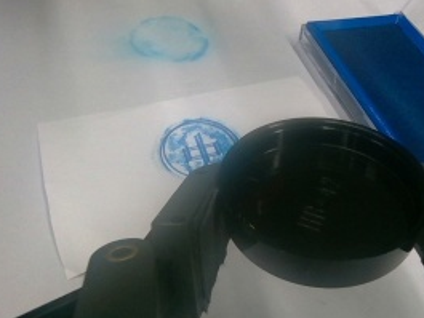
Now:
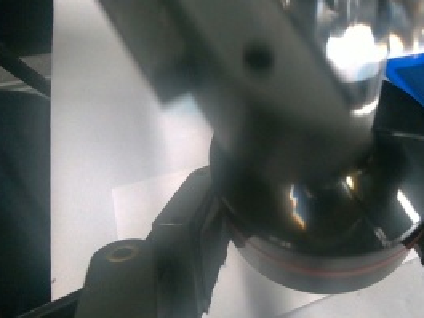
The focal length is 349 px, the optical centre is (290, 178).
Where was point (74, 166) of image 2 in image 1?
out of view
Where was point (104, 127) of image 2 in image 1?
[30, 67]
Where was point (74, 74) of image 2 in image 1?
out of view
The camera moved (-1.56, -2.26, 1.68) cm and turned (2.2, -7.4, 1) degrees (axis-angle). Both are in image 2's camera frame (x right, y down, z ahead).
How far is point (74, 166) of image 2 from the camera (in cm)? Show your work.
Same point in image 1: out of view, so can't triangulate
Estimated depth ≈ 17.6 cm
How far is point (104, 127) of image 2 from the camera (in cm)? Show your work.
Same point in image 1: (30, 67)
Lens distortion: small
With the camera's turn undone = (30, 67) rotated by (-2.2, 7.4, -1) degrees = (95, 94)
Disparity in y = 94 - 127 = -33 px
Pixels from centre = 94 - 178 = -84 px
Depth = (focal length · move down - pixels from centre · move ahead) / disparity = (349 · (-2.26) - (-84) · 1.68) / (-33) = (-788.74 - (-141.12)) / (-33) = -647.62 / (-33) = 19.6 cm
